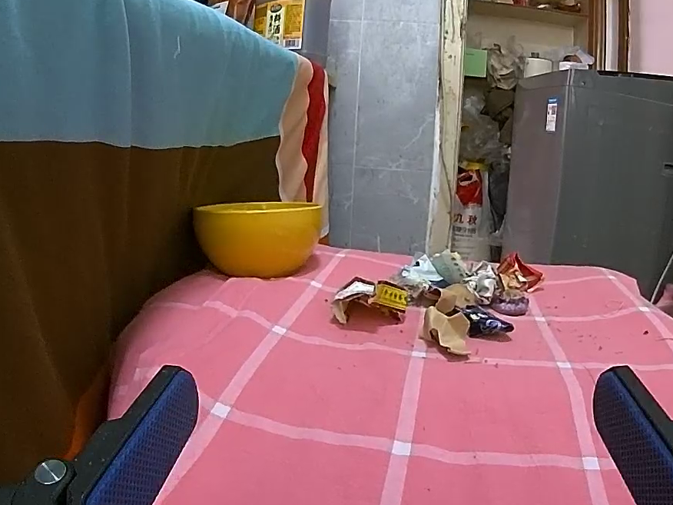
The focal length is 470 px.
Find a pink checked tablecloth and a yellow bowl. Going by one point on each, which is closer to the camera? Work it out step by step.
Pink checked tablecloth: pixel (389, 486), depth ≈ 19.5 cm
Yellow bowl: pixel (258, 238), depth ≈ 40.1 cm
Comparison: 19.5 < 40.1
Closer to the camera: pink checked tablecloth
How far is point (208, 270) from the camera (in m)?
0.435
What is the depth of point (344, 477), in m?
0.200
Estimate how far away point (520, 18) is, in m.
1.956
